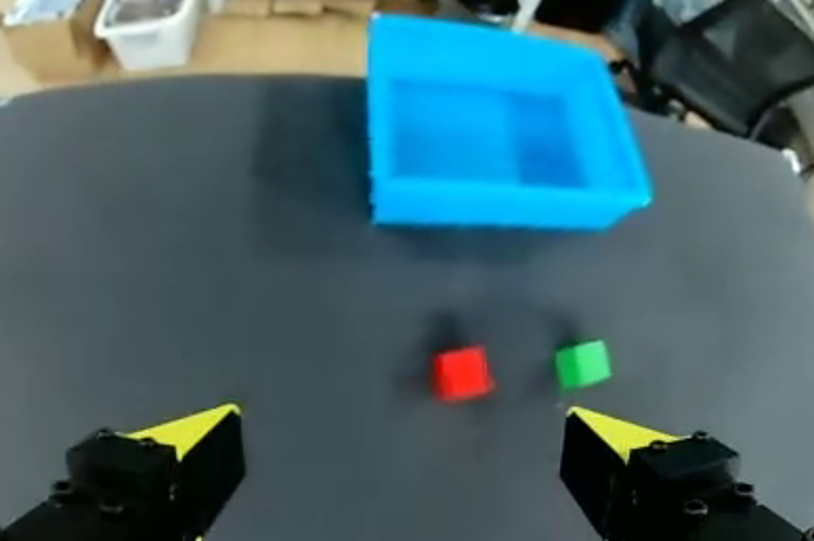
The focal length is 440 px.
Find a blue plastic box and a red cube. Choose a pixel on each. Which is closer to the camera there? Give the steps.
Blue plastic box: at (498, 126), depth: about 40.1 cm
Red cube: at (460, 368), depth: about 28.8 cm
Comparison: 28.8 < 40.1
Answer: red cube
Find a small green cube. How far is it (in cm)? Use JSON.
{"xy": [582, 365], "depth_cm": 30.6}
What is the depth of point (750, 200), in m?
0.47
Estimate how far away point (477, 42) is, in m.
0.36
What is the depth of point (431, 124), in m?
0.39
